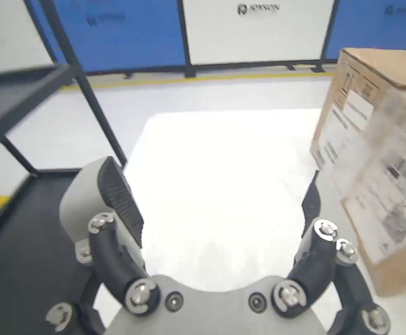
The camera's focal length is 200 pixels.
How far is the surface at 250,235 from where the picture was taken?
Answer:
24.4 cm
Of the surface at 52,233 and the surface at 235,15, which is a longer way from the camera?
Answer:
the surface at 235,15
distance camera the surface at 405,117
Answer:
14.7 cm
Quick one: depth of the surface at 285,178?
Answer:
29.9 cm
Distance of the surface at 275,85 from the lens?
Answer:
198.6 cm
